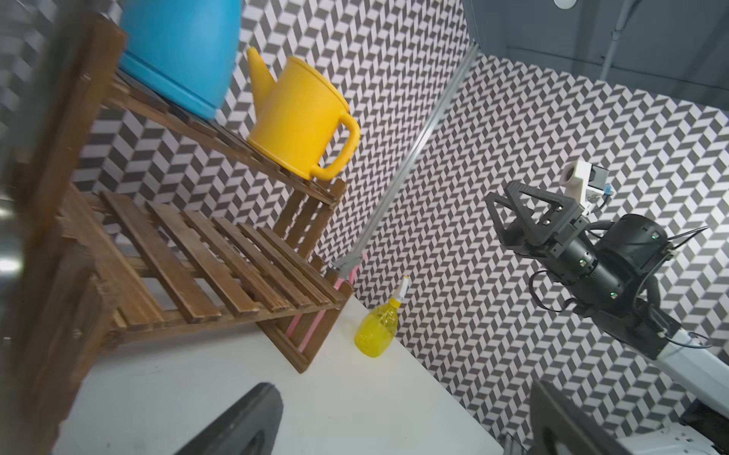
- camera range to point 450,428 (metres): 0.56
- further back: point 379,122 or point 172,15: point 379,122
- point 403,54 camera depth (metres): 0.73
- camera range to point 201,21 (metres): 0.22
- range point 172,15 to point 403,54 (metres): 0.66
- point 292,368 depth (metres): 0.43
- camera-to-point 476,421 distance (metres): 0.66
